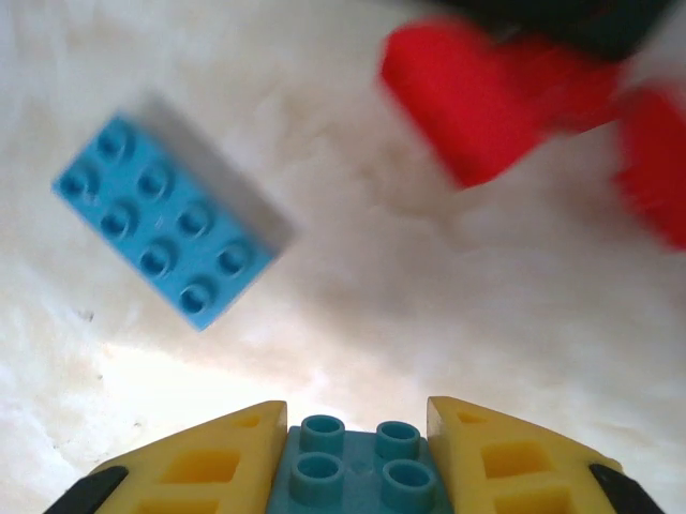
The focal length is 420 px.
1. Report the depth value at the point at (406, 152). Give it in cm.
14 cm
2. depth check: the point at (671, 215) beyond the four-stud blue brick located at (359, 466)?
yes
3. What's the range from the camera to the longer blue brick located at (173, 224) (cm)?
12 cm
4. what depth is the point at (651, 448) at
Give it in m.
0.15 m
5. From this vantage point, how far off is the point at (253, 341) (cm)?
15 cm
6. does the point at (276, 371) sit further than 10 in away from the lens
no
